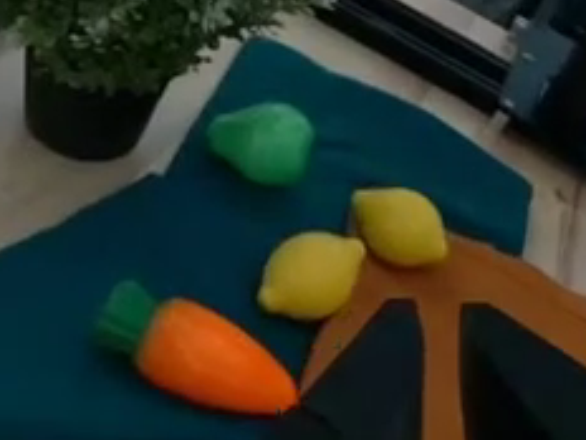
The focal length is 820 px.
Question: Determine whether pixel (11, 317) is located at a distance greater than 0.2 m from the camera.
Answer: Yes.

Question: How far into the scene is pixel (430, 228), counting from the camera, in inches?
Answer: 18.2 in.

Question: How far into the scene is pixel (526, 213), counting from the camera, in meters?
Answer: 0.550 m.

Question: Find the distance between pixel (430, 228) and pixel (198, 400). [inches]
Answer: 7.0 in.

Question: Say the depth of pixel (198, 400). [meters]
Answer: 0.350 m.

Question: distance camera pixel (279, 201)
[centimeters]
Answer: 48.2 cm.

